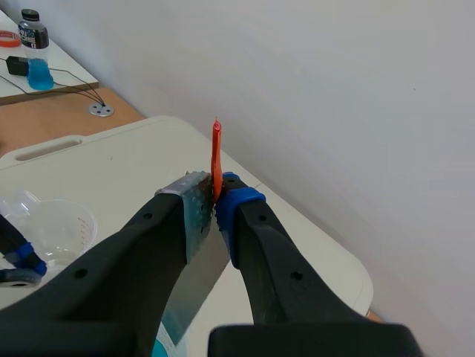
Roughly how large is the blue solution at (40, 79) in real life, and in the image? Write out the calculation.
Real span ≈ 9.3 cm
Edge pixels: (40, 59), (40, 90)
Apparent span = 90 − 59 = 31 px
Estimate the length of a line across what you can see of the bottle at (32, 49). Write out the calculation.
Real span ≈ 6.2 cm
Edge pixels: (25, 51), (47, 47)
Apparent span = √((47 − 25)² + (51 − 47)²) = 22 px
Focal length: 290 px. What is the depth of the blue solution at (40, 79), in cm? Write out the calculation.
Distance = focal length × real span ÷ apparent span = 290 × 9.3 ÷ 31 = 87.0 cm
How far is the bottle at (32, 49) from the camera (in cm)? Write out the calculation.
Distance = focal length × real span ÷ apparent span = 290 × 6.2 ÷ 22 = 81.7 cm
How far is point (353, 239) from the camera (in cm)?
67.5
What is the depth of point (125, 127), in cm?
57.8
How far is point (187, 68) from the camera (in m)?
0.774
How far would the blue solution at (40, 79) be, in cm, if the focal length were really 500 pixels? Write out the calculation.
Distance = focal length × real span ÷ apparent span = 500 × 9.3 ÷ 31 = 150.0 cm
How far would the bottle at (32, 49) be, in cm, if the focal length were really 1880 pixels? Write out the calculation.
Distance = focal length × real span ÷ apparent span = 1880 × 6.2 ÷ 22 = 529.8 cm
